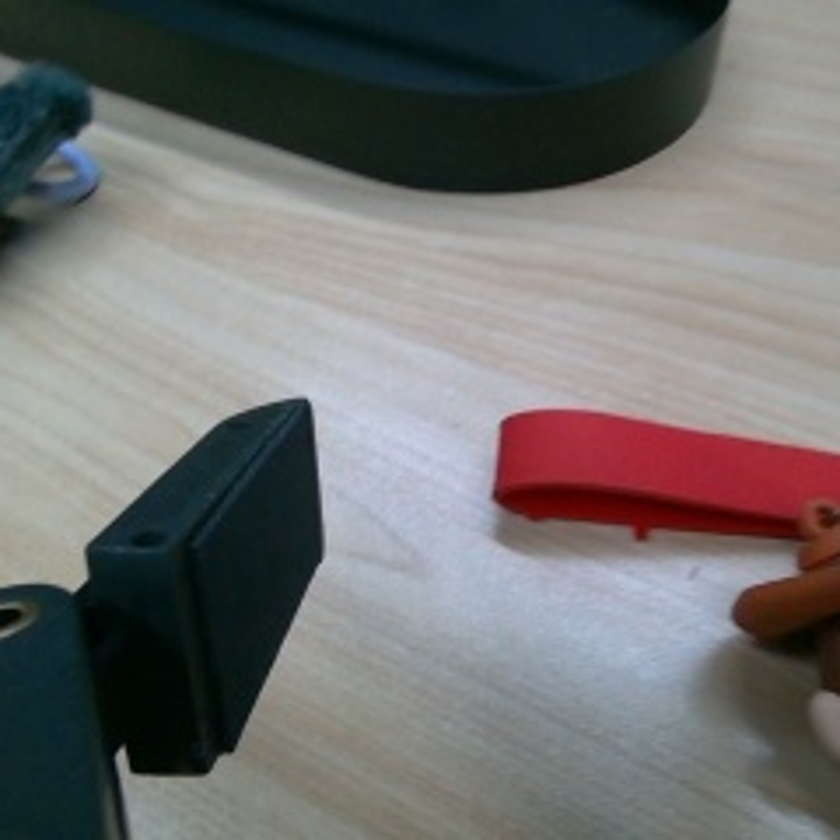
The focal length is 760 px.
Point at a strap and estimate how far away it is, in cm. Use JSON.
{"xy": [677, 474], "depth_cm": 13.9}
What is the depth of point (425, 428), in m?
0.160
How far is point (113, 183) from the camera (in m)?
0.210
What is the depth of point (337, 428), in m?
0.160
